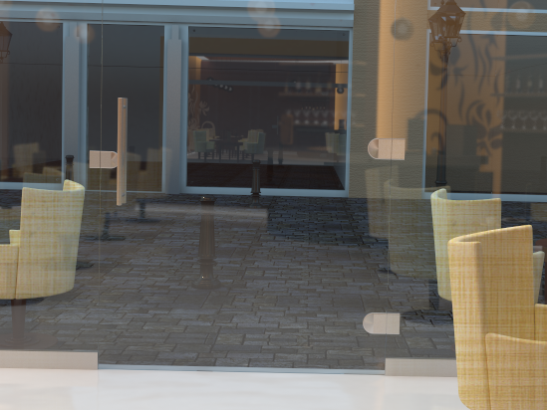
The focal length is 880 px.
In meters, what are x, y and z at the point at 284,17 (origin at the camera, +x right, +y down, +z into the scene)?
(0.06, -1.05, 4.92)

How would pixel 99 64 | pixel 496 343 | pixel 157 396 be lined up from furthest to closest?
pixel 99 64, pixel 157 396, pixel 496 343

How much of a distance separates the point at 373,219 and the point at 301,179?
467mm

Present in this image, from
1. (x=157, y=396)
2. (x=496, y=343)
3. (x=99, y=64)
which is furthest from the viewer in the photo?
(x=99, y=64)

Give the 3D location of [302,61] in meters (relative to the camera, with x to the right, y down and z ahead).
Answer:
(0.16, -0.81, 4.94)

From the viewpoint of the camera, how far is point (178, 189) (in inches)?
198

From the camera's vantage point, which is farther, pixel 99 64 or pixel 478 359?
pixel 99 64

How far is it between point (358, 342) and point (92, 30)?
2319mm

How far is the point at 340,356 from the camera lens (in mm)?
5088

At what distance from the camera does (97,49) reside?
4977 mm

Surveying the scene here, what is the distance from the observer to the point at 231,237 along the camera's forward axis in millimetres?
5050

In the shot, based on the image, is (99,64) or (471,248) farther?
(99,64)

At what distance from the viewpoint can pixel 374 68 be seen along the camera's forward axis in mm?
4924

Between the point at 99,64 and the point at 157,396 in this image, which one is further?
the point at 99,64

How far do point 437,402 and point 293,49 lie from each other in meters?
2.07

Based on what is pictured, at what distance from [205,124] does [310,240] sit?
88 cm

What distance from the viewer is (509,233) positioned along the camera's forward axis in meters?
3.80

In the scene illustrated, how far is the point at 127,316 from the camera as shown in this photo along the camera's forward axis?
201 inches

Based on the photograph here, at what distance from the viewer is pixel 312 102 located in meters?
4.96

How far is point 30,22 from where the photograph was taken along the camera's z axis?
16.3 ft

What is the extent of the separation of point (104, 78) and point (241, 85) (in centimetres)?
77

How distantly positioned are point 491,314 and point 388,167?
142 cm

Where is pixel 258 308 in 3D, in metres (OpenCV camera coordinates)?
(-0.08, 0.59, 5.08)
